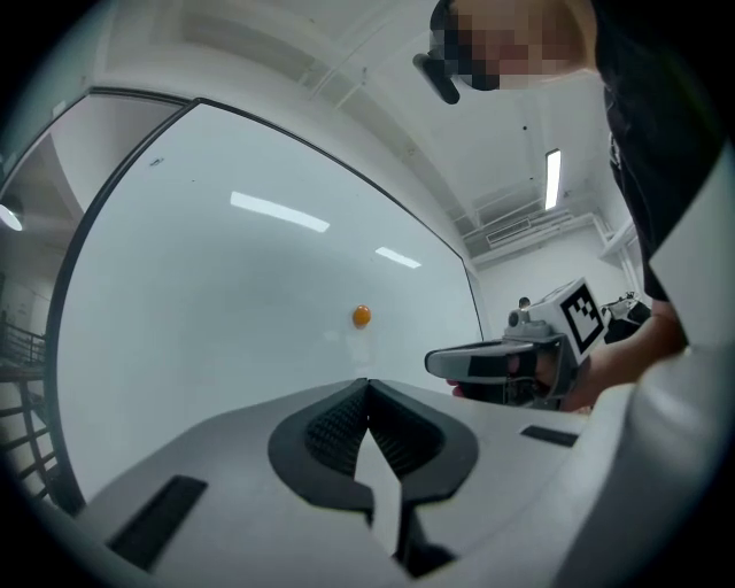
**What is the distance between the magnet located at 361,315 and the point at 513,232, measured point to point?**
4.266m.

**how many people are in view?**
There's one person in view.

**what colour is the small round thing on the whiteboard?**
It's orange.

**Camera distance of the point at 513,232?**
2.896m.

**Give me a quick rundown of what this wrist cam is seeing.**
The view is a wide fisheye shot of an indoor room, with a big dark-framed whiteboard taking up much of it and a small round object on its surface. A person in a dark top stands on the right with a handheld device that carries a square black-and-white marker. The camera's own gripper jaws are at the bottom of the frame.

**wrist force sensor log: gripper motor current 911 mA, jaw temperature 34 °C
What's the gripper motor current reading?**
The gripper motor current is 911 mA.

